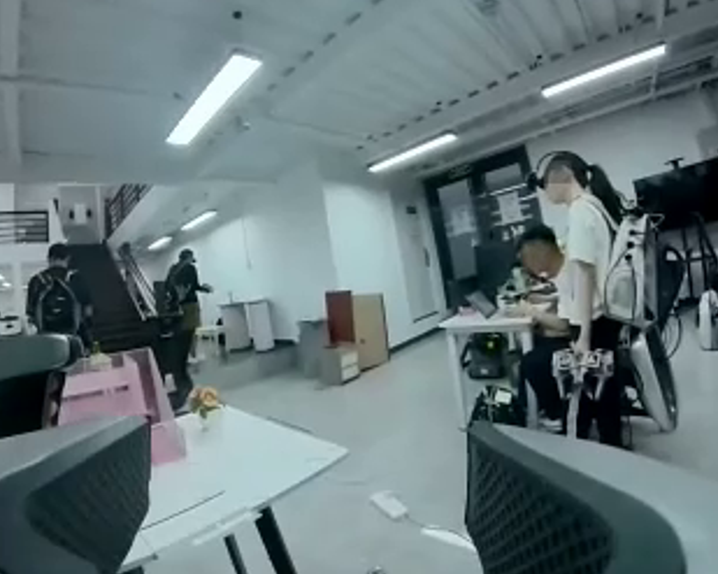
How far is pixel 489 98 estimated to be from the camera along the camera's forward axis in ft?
11.353

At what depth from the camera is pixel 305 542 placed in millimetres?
1418

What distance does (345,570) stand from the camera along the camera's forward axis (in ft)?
4.047

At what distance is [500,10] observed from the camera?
2.113 m

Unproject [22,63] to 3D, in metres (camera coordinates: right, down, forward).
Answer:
(-2.163, -1.435, 1.378)

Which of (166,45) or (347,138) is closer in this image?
(166,45)

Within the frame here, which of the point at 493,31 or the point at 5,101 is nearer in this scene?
the point at 5,101

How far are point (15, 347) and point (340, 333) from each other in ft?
13.198

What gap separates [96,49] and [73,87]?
449 millimetres

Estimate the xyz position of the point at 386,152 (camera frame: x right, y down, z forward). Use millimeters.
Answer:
(394, -1751, 4406)

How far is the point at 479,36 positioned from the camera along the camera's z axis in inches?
95.60

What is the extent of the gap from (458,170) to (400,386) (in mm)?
3525

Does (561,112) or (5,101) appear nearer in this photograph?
(5,101)

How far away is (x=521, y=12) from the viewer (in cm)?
215.6

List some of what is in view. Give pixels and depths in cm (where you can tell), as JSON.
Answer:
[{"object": "organizer", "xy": [115, 389]}, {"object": "table", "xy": [231, 475], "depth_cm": 75.7}]

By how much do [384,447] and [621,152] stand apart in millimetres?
4571

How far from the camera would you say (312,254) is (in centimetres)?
436.8

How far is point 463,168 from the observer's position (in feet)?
17.167
